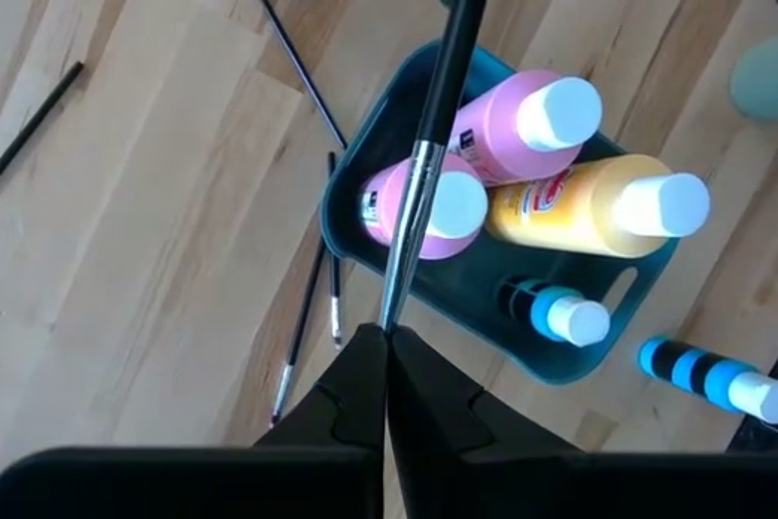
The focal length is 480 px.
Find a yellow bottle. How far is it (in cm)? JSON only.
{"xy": [590, 209], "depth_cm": 23.0}
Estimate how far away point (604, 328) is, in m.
0.274
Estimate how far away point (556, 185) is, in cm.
26.0
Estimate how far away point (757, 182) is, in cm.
38.2
